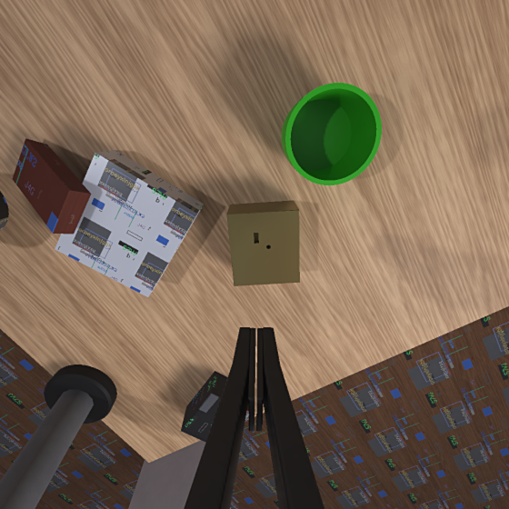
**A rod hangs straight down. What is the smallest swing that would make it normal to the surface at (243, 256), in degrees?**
0

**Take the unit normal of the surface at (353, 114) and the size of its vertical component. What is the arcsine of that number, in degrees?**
3

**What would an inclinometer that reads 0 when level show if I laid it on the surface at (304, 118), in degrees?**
0

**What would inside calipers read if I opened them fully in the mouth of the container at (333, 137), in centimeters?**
6.7

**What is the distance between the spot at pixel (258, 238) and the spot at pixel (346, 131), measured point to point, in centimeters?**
13.3

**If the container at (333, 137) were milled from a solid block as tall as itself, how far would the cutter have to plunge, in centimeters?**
6.0

